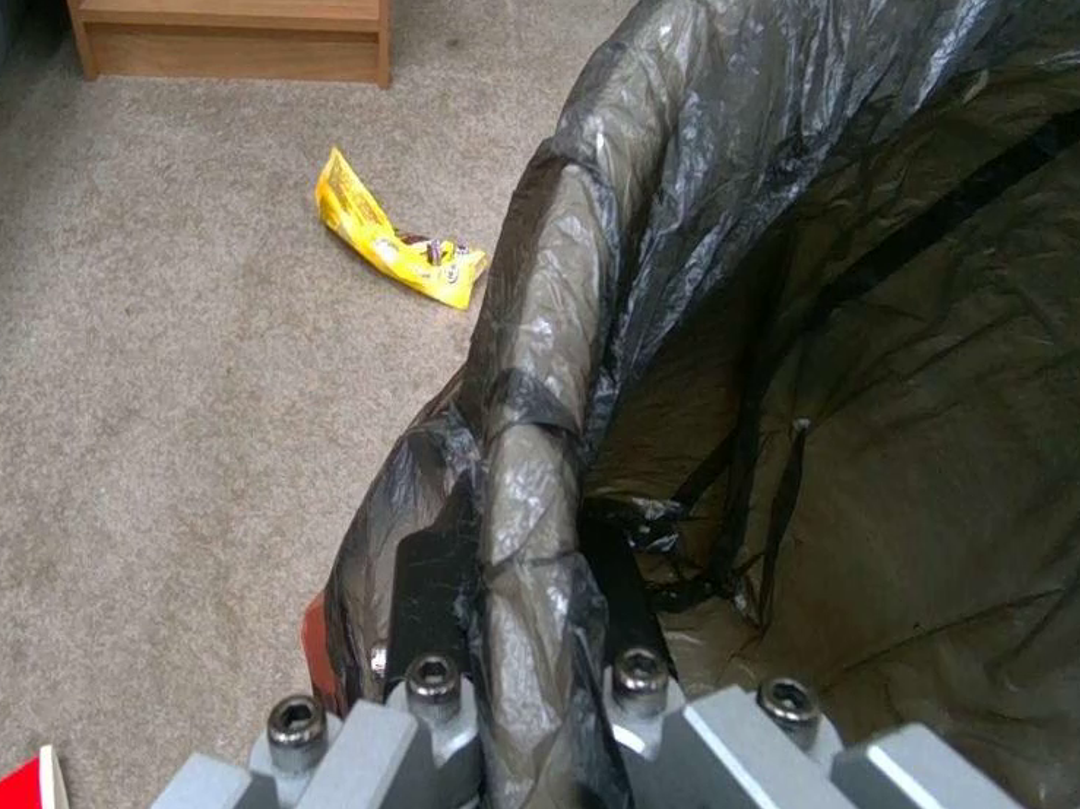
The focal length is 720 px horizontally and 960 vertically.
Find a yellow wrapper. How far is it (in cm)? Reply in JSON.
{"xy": [439, 269], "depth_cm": 66.6}
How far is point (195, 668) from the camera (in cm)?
46.5
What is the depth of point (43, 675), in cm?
45.5
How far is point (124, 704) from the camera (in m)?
0.449
